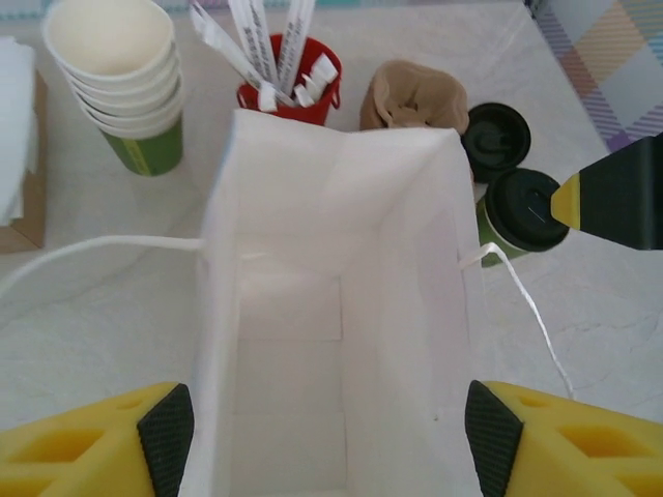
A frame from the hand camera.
Along the approach axis, how far is the paper bag @ (x=342, y=186) ahead of the jaws (meters)? Digits only. 0.167
What's the horizontal offset of the paper bag @ (x=342, y=186) from the tool tip in this view (meters)? Digits only. Use signs: + is right. +0.010
